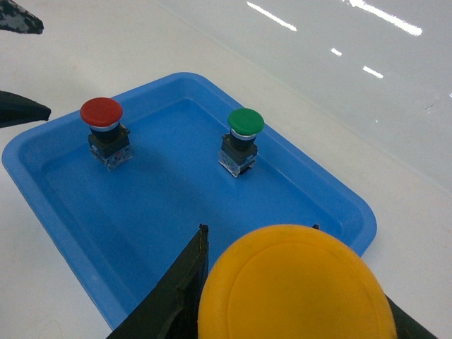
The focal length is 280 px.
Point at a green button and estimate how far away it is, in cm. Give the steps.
Position in the image: (246, 122)
Opposite edges: (228, 122), (263, 122)
Apparent size = 263 - 228 = 35 px
True size ≈ 3.7 cm
Distance from the camera = focal length * true size / apparent size = 280 * 3.7 / 35 = 29.6 cm
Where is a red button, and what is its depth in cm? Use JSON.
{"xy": [101, 114], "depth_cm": 26.8}
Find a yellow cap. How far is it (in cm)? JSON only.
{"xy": [296, 286], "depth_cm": 6.3}
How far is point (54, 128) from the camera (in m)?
0.306
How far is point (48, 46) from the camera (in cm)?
45.5
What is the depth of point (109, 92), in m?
0.407
